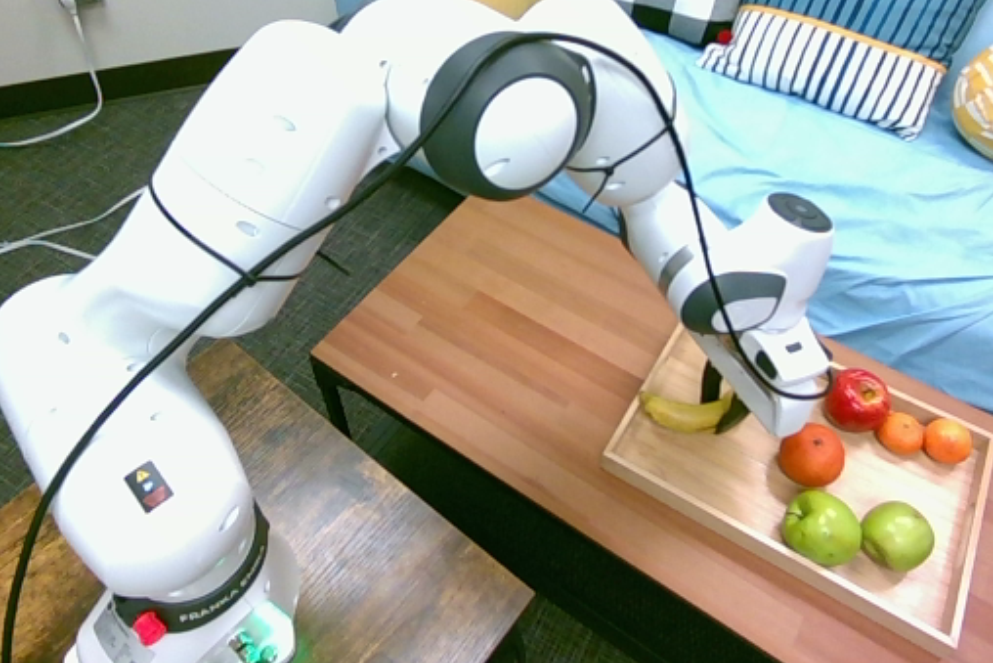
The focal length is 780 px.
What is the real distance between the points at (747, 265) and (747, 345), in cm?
13.8
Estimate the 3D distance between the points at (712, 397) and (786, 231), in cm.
31.2
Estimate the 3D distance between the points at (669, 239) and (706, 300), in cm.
8.0
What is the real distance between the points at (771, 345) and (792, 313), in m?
0.040
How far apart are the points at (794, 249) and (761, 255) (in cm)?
3.5
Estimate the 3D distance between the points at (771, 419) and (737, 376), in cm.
6.4
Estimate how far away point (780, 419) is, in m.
0.858
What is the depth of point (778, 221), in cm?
77.4
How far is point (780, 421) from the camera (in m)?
0.859
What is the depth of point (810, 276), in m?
0.798
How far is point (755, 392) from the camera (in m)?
0.896
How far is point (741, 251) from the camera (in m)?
0.771
